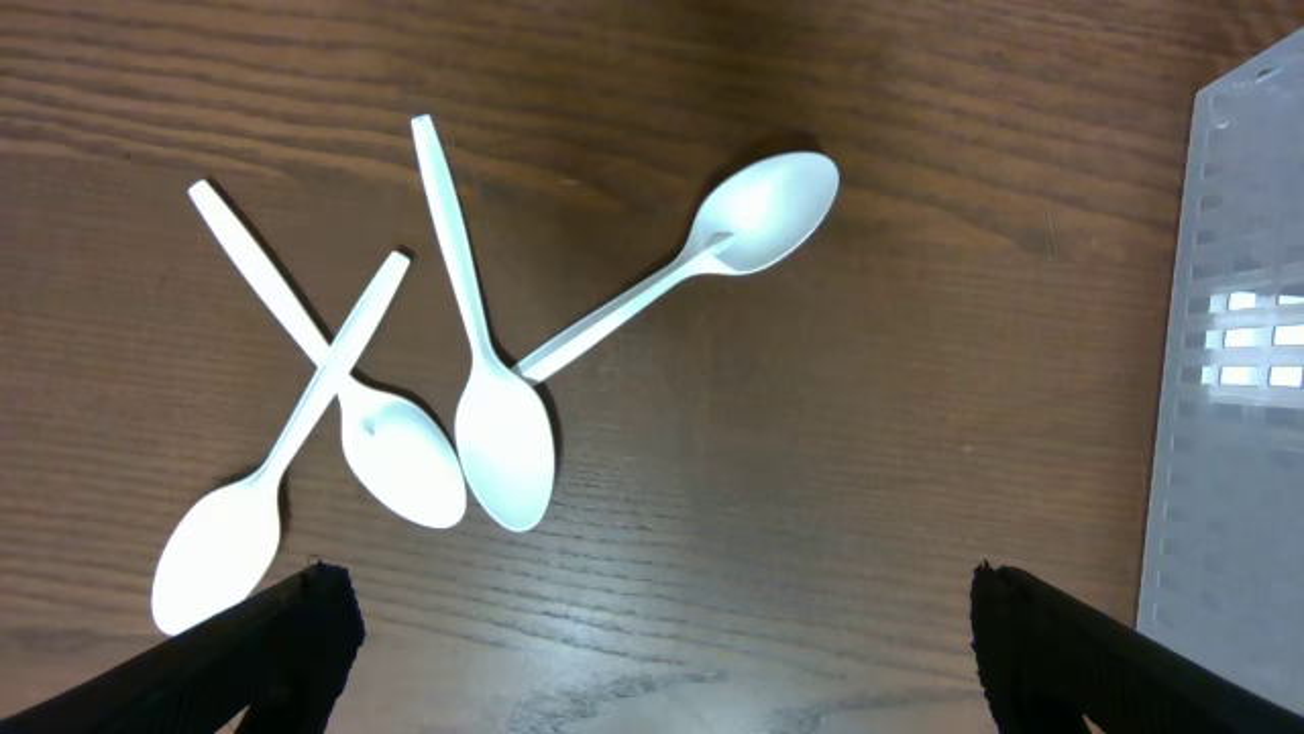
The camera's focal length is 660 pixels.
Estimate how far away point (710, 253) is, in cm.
25.7
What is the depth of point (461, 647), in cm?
26.6
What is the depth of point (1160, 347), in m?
0.270
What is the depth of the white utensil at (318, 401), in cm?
25.8
